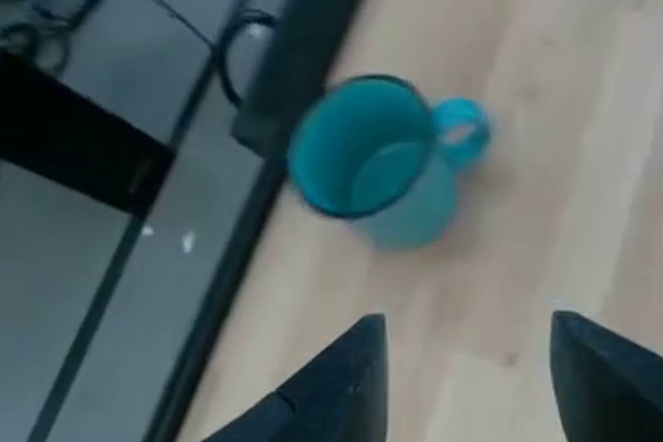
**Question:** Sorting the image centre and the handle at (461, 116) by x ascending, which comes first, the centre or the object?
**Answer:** the centre

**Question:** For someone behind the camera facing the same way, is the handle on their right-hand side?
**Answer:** yes

